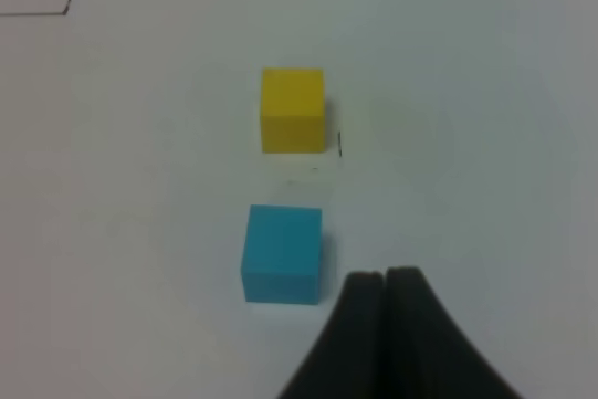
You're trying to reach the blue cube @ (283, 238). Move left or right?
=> Looks like left.
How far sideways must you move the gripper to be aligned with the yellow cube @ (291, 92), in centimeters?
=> 4.1 cm to the left.
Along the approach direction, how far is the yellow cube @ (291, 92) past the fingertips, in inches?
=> 11.8 in ahead.
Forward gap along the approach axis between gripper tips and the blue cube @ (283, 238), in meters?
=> The blue cube @ (283, 238): 0.210 m.
